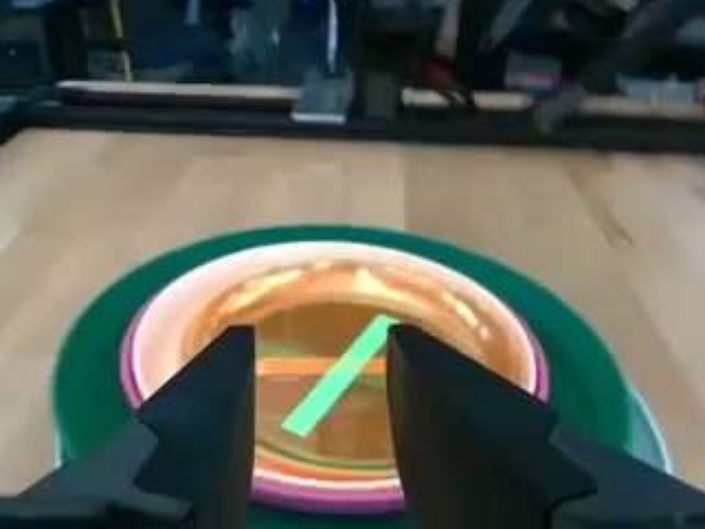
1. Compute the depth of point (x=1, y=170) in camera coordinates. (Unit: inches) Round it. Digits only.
23
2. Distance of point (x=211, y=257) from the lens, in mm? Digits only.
396
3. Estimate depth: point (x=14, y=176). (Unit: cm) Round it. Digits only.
59
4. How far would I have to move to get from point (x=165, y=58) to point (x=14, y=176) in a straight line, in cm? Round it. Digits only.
233
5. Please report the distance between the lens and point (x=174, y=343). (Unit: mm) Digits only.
333
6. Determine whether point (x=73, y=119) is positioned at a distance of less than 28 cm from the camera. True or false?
False
